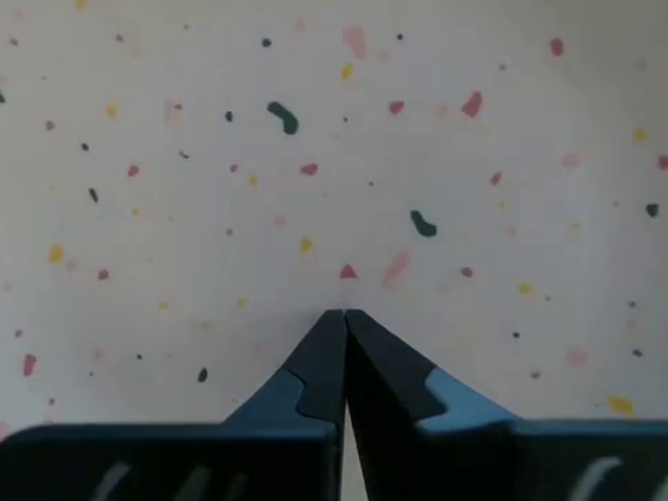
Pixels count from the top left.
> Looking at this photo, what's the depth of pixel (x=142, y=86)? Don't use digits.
Eleven centimetres
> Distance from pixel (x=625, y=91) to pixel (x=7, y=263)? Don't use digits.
Sixteen centimetres
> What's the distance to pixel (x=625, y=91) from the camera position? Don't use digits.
Eleven centimetres
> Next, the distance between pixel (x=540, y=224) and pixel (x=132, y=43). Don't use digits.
Eleven centimetres
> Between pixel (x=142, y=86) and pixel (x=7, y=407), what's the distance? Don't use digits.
Nine centimetres
